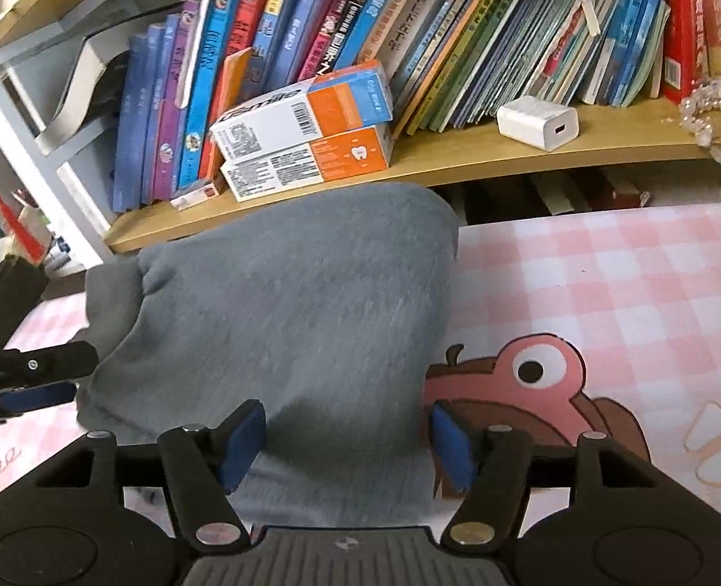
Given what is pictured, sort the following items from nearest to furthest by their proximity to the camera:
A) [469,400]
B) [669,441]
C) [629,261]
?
[669,441], [469,400], [629,261]

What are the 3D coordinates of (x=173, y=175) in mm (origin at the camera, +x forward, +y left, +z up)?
(429, 204, 130)

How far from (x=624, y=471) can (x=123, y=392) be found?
0.211 m

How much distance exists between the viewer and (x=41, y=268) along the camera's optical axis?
558 millimetres

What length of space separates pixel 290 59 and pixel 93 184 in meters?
0.297

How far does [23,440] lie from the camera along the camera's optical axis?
0.296 m

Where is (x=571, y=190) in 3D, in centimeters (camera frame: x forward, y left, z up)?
(41.5, -22.7, 11.1)

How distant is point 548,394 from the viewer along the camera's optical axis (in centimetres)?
19.7

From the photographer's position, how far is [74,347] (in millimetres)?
182

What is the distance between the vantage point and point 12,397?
15.2cm

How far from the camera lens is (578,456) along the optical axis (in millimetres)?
74

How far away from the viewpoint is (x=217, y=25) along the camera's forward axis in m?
0.312

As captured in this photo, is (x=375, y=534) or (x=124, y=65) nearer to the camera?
(x=375, y=534)

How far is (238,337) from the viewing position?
200mm

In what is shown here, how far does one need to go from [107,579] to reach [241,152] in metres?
0.340

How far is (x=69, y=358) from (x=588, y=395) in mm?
258

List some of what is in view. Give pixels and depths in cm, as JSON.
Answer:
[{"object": "white charger", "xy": [538, 123], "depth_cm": 27.2}, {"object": "cloth", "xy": [311, 325], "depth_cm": 19.0}, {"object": "wooden bookshelf", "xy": [474, 158], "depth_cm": 30.9}]

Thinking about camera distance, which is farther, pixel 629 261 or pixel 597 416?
pixel 629 261
